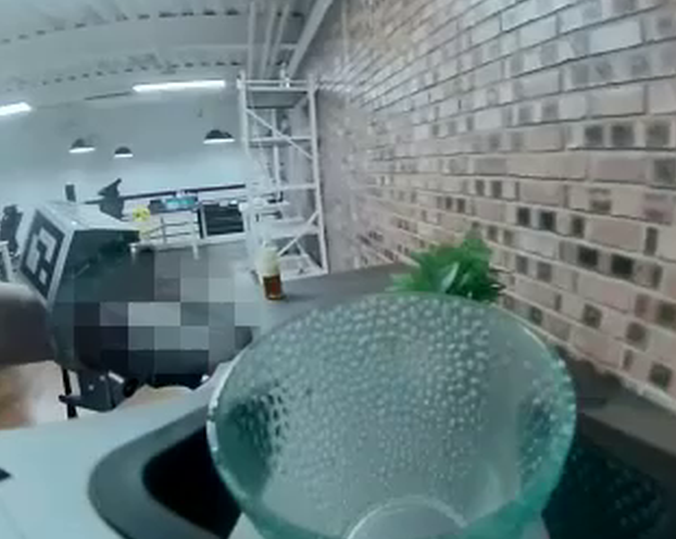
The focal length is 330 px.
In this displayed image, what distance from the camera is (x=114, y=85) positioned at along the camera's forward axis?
3.983 m

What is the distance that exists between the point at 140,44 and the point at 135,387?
423.9 centimetres

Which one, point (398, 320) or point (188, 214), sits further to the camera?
point (188, 214)

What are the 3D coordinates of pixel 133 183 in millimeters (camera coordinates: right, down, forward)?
(-3266, -1268, 4774)

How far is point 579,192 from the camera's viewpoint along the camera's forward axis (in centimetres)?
53.2

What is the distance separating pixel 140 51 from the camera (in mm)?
2977

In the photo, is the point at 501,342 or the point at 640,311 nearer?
the point at 501,342

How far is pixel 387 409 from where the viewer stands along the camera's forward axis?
0.107 meters

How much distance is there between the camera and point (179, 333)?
220 mm

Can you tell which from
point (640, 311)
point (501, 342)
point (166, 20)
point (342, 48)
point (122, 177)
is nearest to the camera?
point (501, 342)

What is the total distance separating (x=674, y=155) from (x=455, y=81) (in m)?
0.673

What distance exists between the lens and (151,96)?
4.353m

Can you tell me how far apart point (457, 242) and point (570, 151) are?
0.504 meters

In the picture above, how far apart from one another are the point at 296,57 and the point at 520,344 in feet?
13.480

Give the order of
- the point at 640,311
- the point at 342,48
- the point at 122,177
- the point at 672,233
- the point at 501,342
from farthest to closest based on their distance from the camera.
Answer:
the point at 122,177
the point at 342,48
the point at 640,311
the point at 672,233
the point at 501,342

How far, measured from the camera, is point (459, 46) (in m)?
0.780

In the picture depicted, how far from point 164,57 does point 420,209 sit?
470.6 cm

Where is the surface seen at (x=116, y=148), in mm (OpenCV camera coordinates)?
(-3521, -1766, 4535)

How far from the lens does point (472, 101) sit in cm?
78.6

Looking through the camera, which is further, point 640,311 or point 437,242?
point 437,242

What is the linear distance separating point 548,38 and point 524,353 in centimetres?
76.5

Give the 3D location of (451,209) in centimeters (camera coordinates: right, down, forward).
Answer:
(36.3, -19.2, 100.0)

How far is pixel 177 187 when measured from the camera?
194.93 inches
